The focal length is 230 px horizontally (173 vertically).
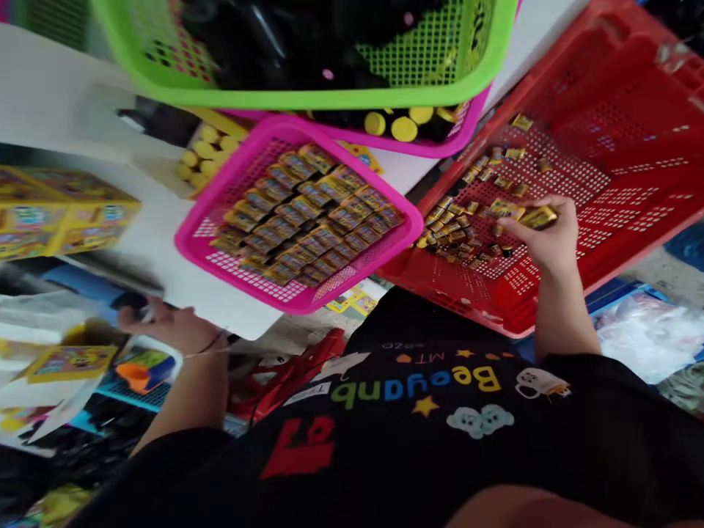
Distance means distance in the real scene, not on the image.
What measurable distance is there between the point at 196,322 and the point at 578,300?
0.577m

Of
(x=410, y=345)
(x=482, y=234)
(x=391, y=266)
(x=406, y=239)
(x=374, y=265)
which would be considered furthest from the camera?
(x=482, y=234)

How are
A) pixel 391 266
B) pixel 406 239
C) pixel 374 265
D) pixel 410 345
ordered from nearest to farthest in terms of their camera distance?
pixel 410 345
pixel 406 239
pixel 374 265
pixel 391 266

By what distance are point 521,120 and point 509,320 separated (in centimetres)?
62.8

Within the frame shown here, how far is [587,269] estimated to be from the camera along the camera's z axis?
14.10 inches

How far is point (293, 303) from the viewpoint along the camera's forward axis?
1.681 ft

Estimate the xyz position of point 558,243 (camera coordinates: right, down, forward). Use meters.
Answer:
(0.255, -0.036, 0.231)

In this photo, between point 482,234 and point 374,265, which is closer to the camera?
point 374,265

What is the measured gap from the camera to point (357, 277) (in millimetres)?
418

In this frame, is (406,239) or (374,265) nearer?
(406,239)

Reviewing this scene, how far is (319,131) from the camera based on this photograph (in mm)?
316

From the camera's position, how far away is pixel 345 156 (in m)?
0.317

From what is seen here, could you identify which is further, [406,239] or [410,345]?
[406,239]

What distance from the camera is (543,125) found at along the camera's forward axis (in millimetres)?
446

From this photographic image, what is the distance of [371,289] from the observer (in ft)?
3.446

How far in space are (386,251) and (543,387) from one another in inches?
11.75

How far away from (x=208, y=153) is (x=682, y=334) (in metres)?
1.866

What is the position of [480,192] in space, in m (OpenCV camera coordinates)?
(0.346, -0.263, 0.572)

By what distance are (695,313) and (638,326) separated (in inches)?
9.07

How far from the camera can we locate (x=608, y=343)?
84.1 cm

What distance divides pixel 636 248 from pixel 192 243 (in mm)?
773

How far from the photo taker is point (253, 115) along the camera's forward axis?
0.340 m

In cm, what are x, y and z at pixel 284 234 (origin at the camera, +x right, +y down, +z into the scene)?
(-10.4, -6.5, 44.9)
